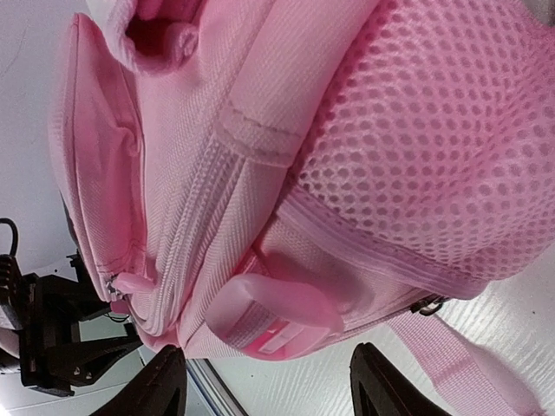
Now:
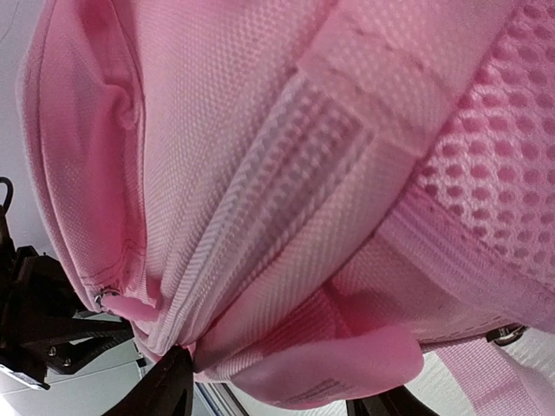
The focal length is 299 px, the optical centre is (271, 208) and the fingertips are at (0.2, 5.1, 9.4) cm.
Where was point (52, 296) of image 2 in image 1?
[63, 309]
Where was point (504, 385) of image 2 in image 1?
[458, 362]
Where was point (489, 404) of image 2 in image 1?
[446, 380]
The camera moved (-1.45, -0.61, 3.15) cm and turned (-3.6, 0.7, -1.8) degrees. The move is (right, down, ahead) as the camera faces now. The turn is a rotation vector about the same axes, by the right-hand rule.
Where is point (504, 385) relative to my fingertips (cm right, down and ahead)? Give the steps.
Match in image 1: (458, 362)
Lens distortion: too large to triangulate
Depth ≈ 8.9 cm
Right of the camera ≈ 10.5 cm
Down from the camera ≈ 7.9 cm
From the fingertips = (right, down, depth) − fingertips = (10.5, 7.9, 8.9) − (0.2, 5.1, 9.4) = (10.3, 2.8, -0.5) cm
If I closed now, would that point be between the fingertips? no
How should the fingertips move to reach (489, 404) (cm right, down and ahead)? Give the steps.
Match in image 1: (446, 380)
Lens distortion: too large to triangulate
Depth ≈ 9.4 cm
Right of the camera ≈ 10.3 cm
Down from the camera ≈ 9.3 cm
From the fingertips = (right, down, depth) − fingertips = (10.3, 9.3, 9.4) − (0.2, 5.1, 9.4) = (10.1, 4.2, 0.0) cm
If I closed now, would that point be between the fingertips? no
